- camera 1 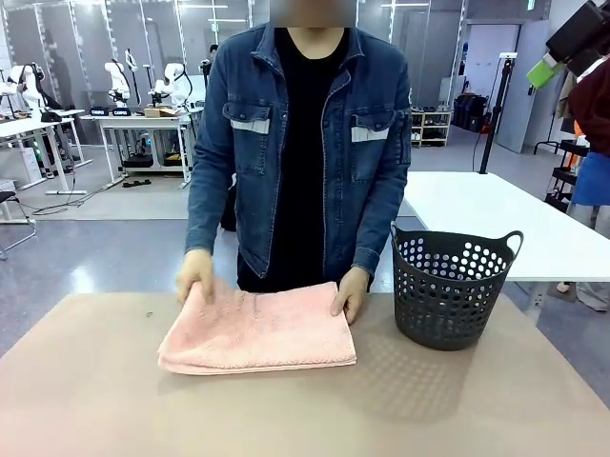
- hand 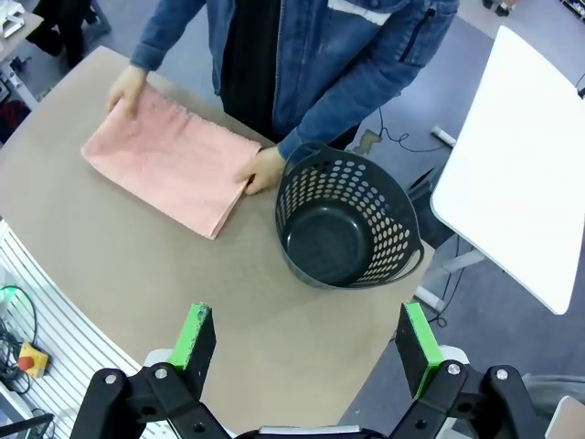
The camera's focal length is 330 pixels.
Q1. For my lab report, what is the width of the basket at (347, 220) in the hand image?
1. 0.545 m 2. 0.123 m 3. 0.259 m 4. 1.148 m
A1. 3.

